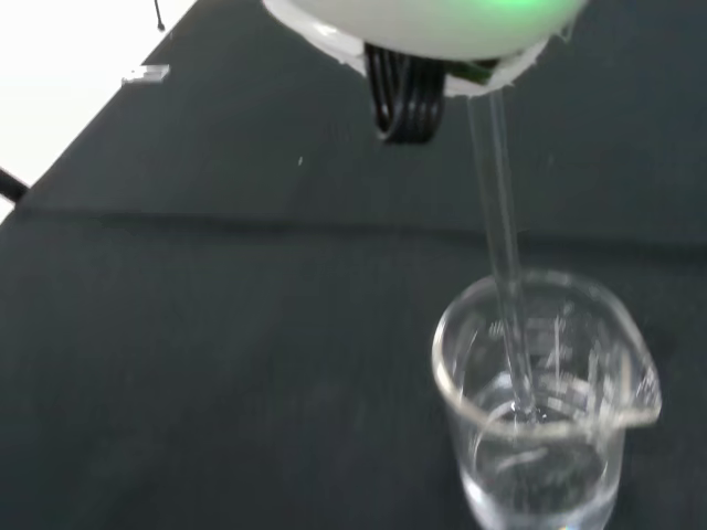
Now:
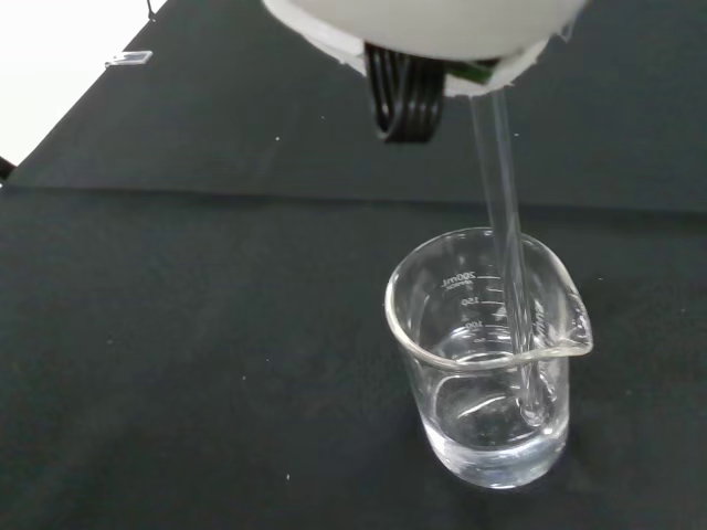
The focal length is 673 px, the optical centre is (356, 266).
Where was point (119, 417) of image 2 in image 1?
[134, 457]
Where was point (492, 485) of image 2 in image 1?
out of view
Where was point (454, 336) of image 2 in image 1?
[498, 384]
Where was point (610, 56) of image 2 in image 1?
[645, 87]
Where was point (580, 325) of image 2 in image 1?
[647, 385]
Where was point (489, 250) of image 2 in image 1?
[542, 295]
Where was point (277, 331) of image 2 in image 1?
[302, 368]
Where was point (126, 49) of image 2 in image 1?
[144, 63]
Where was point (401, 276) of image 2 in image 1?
[451, 320]
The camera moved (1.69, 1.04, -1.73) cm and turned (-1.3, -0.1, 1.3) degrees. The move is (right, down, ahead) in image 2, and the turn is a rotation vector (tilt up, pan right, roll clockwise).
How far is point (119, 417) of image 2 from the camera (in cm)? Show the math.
In image 1: (134, 457)
Lens distortion: small
Without the rotation = (134, 457) rotated by (1.3, 0.1, -1.3) degrees = (141, 445)
Shift in y = 445 - 417 = 28 px
Pixels from centre = 445 - 266 = 179 px
Depth = (focal length * move down - pixels from centre * move ahead) / shift = (673 * 1.04 - 179 * (-1.73)) / 28 = (699.92 - (-309.67)) / 28 = 1009.59 / 28 = 36.1 cm
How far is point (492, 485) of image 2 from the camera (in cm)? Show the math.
In image 1: out of view, so can't triangulate
Depth ~ 29.4 cm
